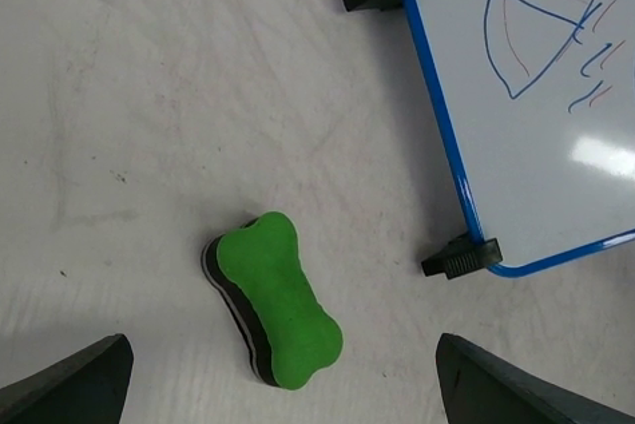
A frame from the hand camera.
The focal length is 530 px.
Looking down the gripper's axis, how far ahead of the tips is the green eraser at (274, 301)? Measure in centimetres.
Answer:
5.0 cm
